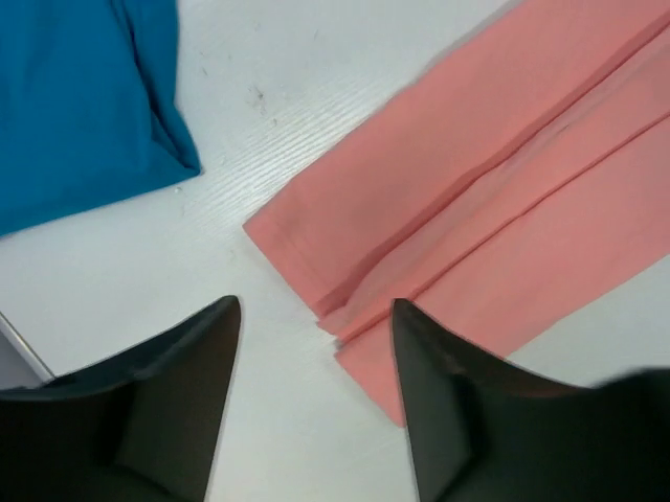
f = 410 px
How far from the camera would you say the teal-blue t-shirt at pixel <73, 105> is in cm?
approximately 28.0 cm
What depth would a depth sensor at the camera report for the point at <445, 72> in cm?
approximately 29.7 cm
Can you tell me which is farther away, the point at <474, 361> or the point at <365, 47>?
the point at <365, 47>
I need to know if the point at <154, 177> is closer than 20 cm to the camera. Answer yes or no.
no
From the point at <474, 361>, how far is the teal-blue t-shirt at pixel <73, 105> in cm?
approximately 31.3 cm
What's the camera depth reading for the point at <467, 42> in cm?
approximately 29.2 cm
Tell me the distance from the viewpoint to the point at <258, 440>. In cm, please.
approximately 36.9 cm
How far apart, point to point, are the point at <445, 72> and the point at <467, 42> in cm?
approximately 2.5 cm
